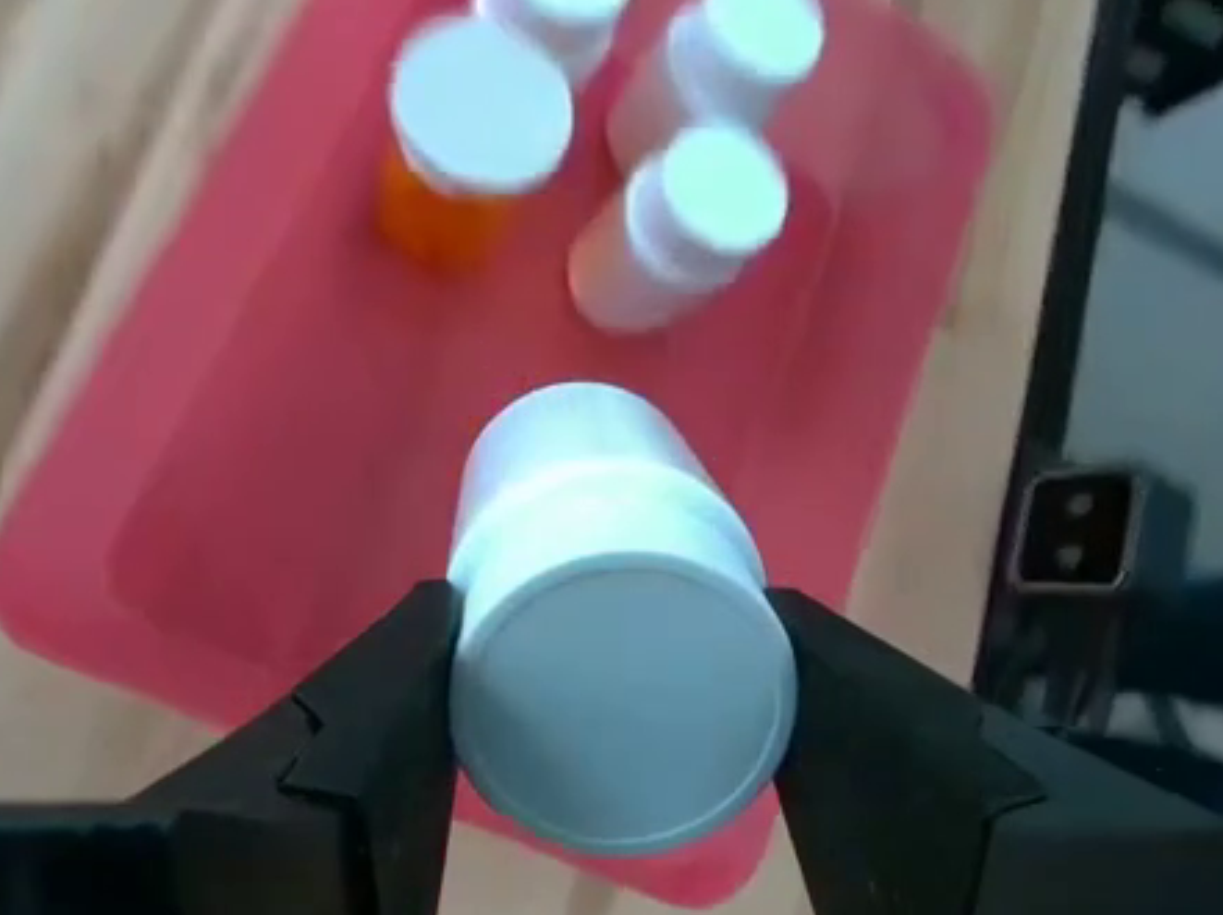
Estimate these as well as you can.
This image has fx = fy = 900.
To pan the camera from the pill bottle at (475,92) toward the white cap at (705,206), which way should it turn, left or right?
Answer: right
Reading the image from its right edge, does the pill bottle at (475,92) come later than the white cap at (705,206)?
Answer: yes
